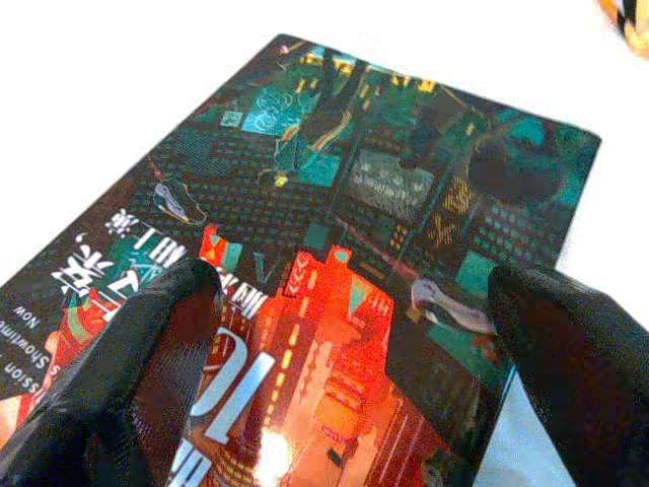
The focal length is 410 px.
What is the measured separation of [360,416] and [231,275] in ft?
0.173

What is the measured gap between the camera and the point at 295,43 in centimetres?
18.0

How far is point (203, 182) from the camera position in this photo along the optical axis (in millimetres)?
140

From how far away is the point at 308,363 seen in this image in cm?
10.5

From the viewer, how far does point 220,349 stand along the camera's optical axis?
0.361ft

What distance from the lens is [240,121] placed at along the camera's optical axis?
0.510 feet

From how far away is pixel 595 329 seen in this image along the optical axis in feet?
0.216

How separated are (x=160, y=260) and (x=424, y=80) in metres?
0.117

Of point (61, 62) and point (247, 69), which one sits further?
point (61, 62)

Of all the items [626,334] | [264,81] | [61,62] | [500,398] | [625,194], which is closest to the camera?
[626,334]

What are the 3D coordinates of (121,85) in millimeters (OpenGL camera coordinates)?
(-103, 78, -208)

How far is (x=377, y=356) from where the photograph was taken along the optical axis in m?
0.105

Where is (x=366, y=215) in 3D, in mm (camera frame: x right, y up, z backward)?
(13, 8, -128)

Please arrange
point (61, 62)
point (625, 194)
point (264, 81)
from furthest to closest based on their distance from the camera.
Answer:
point (61, 62), point (264, 81), point (625, 194)

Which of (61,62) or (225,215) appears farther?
(61,62)

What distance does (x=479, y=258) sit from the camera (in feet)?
0.384

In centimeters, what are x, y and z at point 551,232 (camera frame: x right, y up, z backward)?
(6.6, 0.2, -11.9)

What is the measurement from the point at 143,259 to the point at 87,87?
0.136m

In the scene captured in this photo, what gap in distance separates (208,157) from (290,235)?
0.046m

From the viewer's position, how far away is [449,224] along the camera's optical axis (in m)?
0.123

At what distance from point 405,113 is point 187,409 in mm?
121

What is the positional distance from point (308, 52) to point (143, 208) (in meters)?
0.096
